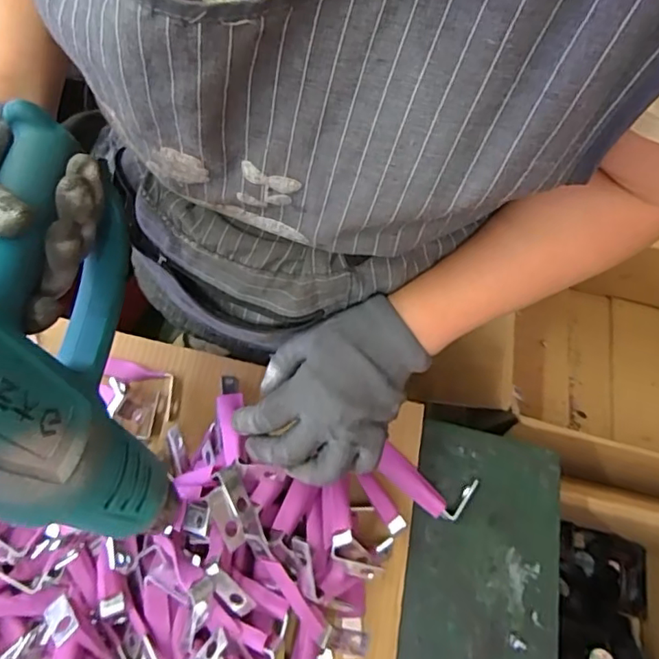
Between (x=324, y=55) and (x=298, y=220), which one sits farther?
(x=298, y=220)

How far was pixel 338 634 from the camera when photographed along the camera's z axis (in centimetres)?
44.5

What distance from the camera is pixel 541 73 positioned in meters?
0.179

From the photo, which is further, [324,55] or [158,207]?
[158,207]

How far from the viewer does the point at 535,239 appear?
35.5 cm

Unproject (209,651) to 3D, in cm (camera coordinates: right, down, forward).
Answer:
(-8.3, 20.6, 40.9)

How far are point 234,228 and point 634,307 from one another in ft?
2.656

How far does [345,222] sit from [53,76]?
22.9 centimetres

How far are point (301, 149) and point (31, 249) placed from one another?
6.23 inches

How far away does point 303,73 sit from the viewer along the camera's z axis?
0.661 feet

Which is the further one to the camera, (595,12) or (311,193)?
(311,193)

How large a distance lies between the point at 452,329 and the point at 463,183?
172 mm

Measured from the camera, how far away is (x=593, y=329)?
905 millimetres

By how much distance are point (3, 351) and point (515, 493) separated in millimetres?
429

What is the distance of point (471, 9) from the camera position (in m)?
0.166

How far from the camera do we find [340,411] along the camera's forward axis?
37.7 centimetres

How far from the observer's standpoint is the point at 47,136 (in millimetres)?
287

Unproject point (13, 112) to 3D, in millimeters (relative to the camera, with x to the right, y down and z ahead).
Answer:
(-181, -125, 276)

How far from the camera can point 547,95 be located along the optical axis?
0.181 metres

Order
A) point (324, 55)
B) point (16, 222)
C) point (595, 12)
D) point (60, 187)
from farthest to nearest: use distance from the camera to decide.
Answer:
point (60, 187)
point (16, 222)
point (324, 55)
point (595, 12)

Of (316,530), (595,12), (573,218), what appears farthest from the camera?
(316,530)

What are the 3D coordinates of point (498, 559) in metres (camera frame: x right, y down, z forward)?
(0.137, 0.179, 0.503)

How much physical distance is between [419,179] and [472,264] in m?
0.158
